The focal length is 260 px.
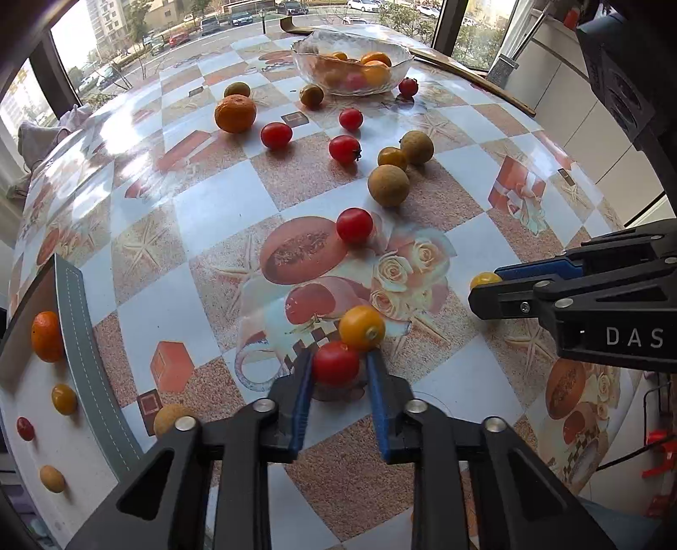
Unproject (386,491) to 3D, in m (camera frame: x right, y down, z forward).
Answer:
(0.024, 0.105, 0.104)

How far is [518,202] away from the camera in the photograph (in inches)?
6.88

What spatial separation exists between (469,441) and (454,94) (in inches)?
13.82

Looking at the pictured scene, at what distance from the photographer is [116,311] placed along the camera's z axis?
0.418ft

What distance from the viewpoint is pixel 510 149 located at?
0.203 m

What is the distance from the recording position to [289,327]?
0.435ft

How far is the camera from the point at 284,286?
0.140m

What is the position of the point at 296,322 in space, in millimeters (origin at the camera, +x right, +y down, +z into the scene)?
(-23, 17, 134)

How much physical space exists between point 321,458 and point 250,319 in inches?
3.21

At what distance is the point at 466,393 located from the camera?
0.406 ft

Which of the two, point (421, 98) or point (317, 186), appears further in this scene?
point (421, 98)

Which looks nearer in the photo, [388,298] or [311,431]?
[311,431]

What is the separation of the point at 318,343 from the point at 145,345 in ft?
0.352

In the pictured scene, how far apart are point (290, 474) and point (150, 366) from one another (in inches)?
3.92

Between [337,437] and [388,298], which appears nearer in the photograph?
[337,437]

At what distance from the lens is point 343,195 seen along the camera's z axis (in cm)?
16.3

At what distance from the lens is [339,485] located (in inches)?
4.14

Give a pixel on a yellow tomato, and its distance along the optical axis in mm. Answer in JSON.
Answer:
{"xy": [362, 328], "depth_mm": 114}
